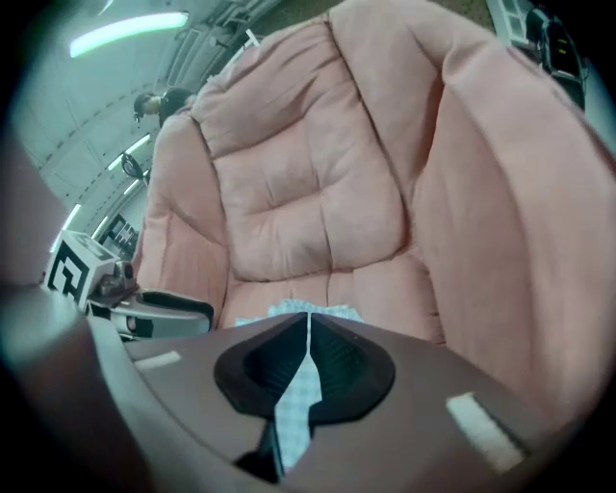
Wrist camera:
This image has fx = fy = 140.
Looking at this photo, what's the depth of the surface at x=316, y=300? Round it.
24 cm.
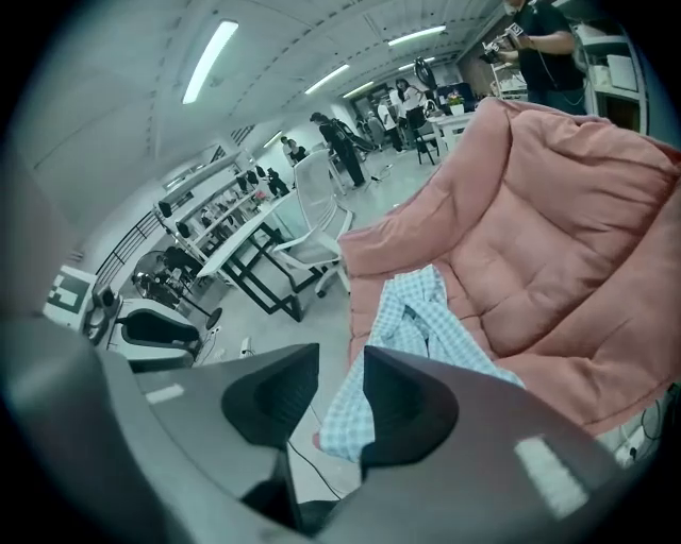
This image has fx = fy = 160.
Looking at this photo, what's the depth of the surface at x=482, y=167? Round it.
31 cm.
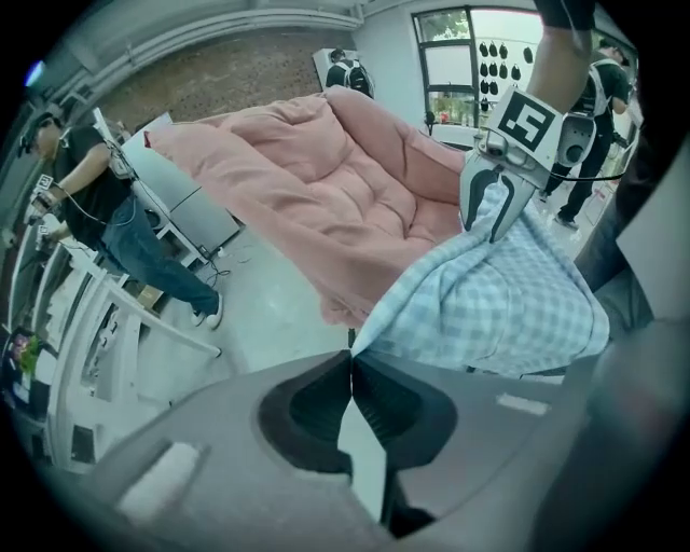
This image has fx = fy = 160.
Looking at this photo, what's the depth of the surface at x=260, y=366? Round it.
72 cm.
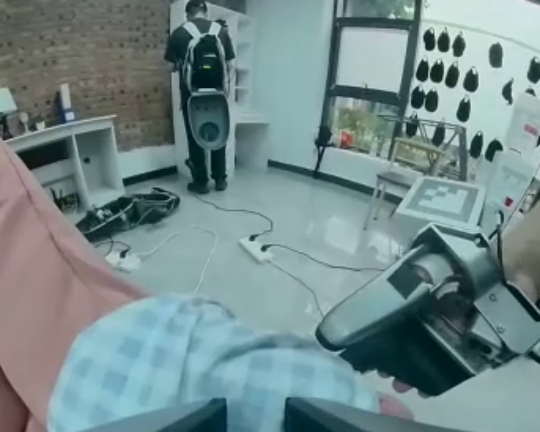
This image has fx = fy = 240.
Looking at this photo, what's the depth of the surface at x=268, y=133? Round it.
317 cm.
